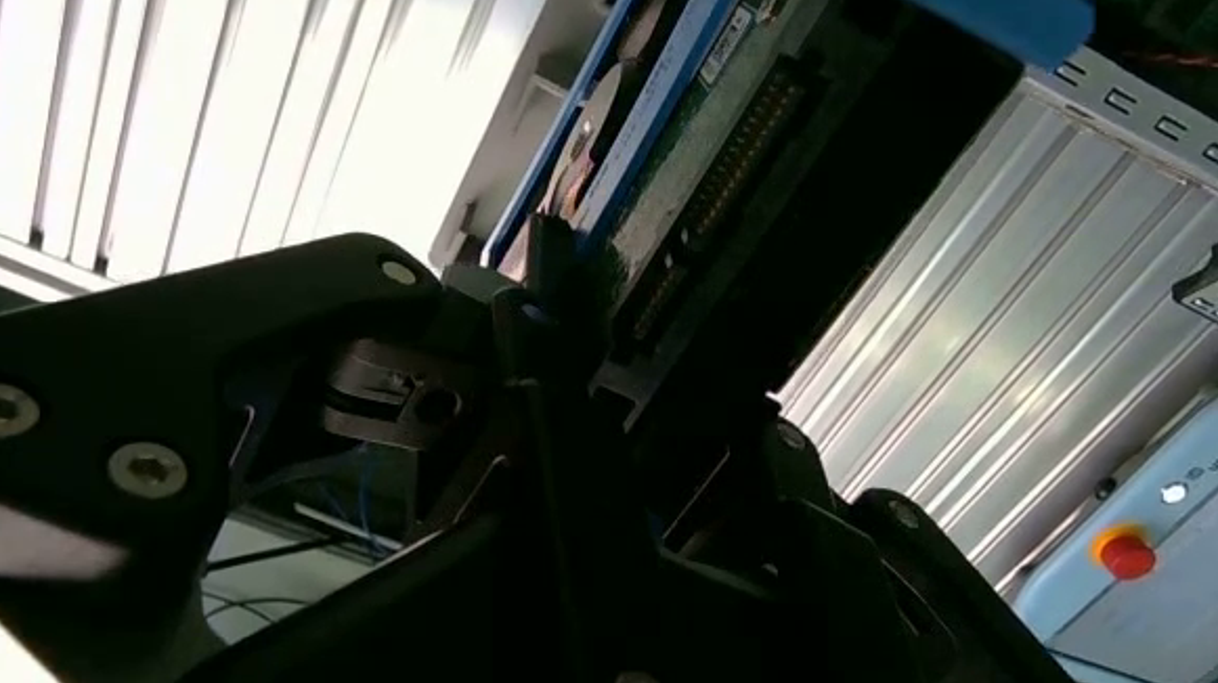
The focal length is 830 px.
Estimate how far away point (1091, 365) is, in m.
0.527
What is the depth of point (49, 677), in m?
0.064
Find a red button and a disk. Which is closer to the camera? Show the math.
Red button: pixel (1126, 549), depth ≈ 53.2 cm
Disk: pixel (728, 149), depth ≈ 11.1 cm
Compare the depths: 11.1 < 53.2
Answer: disk
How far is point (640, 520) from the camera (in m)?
0.087
